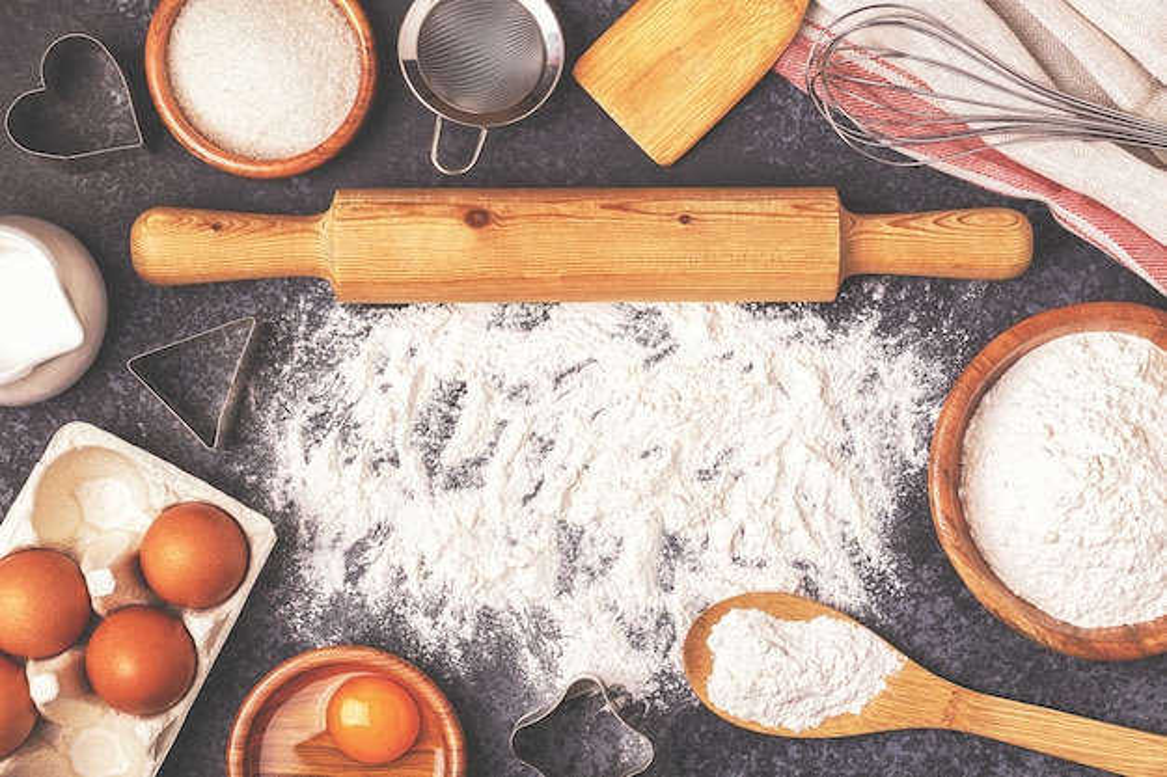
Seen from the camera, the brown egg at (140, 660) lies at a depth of 72.3 centimetres.
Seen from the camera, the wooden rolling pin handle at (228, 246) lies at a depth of 75.5 centimetres.
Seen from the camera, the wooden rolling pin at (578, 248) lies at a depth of 74.8 centimetres.
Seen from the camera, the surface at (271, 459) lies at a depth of 78.2 centimetres.
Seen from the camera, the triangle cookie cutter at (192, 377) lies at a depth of 77.9 centimetres.
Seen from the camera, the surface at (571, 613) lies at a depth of 77.8 centimetres.
